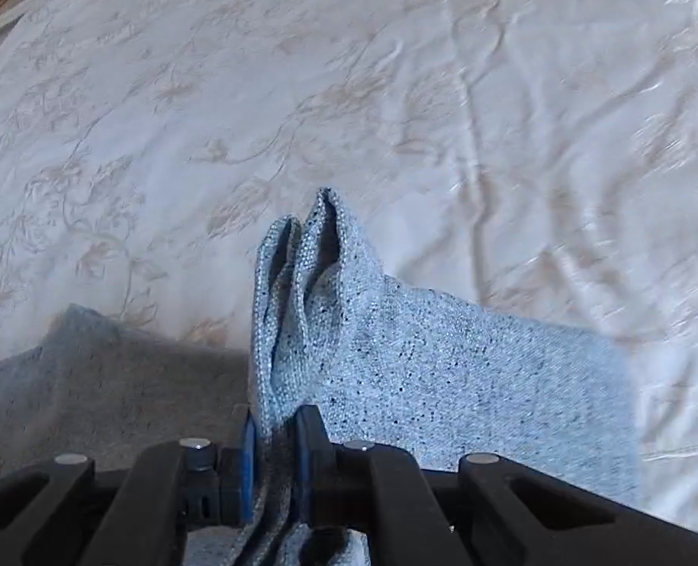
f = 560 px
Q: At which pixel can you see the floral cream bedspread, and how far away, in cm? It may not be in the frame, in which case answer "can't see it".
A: (x=413, y=47), 51.4 centimeters
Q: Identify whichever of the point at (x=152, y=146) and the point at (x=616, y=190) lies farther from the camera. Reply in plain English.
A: Probably the point at (x=152, y=146).
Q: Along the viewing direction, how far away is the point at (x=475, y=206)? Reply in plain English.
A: Close to 40.0 centimeters.
